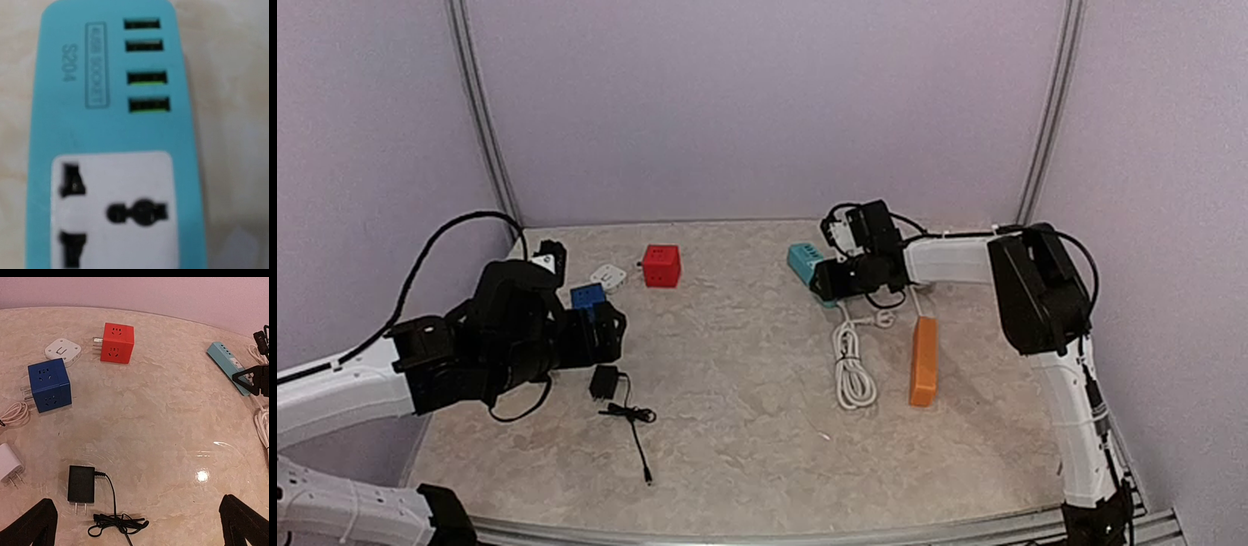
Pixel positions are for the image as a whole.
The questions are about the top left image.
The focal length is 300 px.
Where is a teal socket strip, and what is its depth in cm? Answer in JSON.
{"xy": [117, 144], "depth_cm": 8.4}
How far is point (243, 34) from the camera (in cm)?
12.9
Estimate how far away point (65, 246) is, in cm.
8.0
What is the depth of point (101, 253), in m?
0.076
